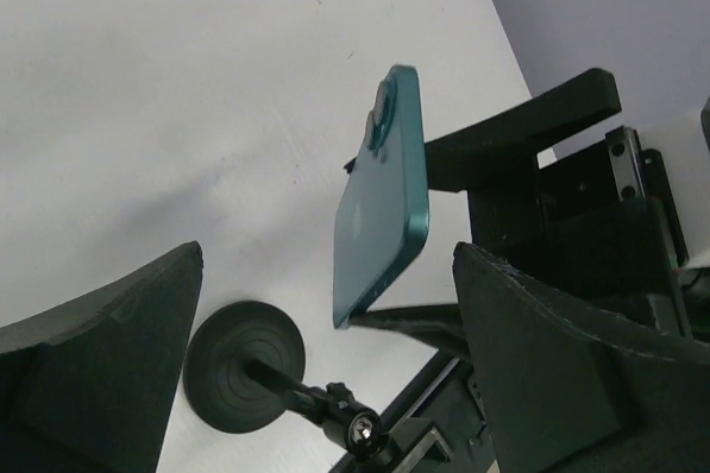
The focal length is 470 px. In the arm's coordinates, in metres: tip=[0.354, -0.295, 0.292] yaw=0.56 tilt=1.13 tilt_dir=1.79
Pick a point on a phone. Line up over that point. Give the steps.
Phone: pixel (383, 212)
Going straight down, the gripper lands at: (138, 258)
Gap right in the picture ~ 0.023 m
Gap up in the picture ~ 0.015 m
Picture right, in the arm's axes = (cos(yaw), sin(yaw)) = (cos(0.56), sin(0.56)) = (0.847, 0.531)
Picture up, in the arm's axes = (-sin(yaw), cos(yaw)) = (-0.531, 0.847)
Move = gap right * picture right + gap up * picture up = 0.023 * (0.847, 0.531) + 0.015 * (-0.531, 0.847) = (0.012, 0.025) m
Goal = tip + move = (0.354, -0.295) + (0.012, 0.025) = (0.366, -0.270) m
Distance to move = sqrt(0.012**2 + 0.025**2) = 0.028 m
Already lined up (within 0.02 m)? 0.028 >= 0.02, so no
